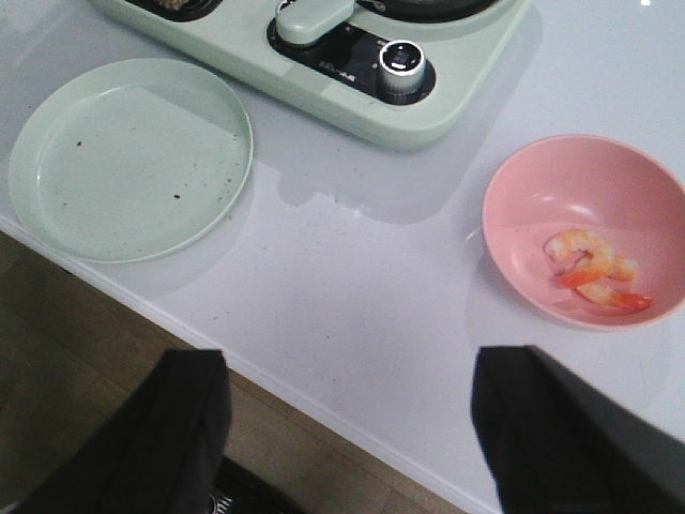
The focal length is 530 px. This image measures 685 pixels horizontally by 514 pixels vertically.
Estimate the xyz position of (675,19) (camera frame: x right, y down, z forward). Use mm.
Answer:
(301, -201, 474)

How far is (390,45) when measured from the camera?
36.7cm

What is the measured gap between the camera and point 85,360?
115.9 cm

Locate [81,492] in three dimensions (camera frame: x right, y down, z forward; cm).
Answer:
(-3.8, 3.6, 7.8)

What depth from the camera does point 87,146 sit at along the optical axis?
429 millimetres

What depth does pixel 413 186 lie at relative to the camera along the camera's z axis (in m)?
0.412

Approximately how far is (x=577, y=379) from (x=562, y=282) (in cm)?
28.6

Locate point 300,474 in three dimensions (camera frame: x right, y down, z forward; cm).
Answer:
(-7.5, 43.8, 100.9)

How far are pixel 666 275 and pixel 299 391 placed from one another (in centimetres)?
24.7

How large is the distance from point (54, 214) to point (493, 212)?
0.324 metres

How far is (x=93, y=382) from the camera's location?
1138mm

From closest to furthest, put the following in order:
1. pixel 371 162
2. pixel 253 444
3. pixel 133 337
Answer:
pixel 371 162 → pixel 253 444 → pixel 133 337

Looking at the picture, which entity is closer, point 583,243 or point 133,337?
point 583,243

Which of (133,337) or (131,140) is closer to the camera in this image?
(131,140)

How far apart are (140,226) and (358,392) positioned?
20.1 centimetres

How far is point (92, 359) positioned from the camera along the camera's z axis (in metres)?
1.158

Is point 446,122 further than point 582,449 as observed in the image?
Yes

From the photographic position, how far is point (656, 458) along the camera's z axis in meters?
0.072

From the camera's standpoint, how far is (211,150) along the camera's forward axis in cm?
42.3

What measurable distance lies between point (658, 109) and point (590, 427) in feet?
1.450

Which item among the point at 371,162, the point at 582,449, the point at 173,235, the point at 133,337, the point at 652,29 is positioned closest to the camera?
the point at 582,449

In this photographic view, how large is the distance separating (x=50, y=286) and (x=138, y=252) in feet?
3.277

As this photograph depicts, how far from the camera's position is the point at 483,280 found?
0.379 m
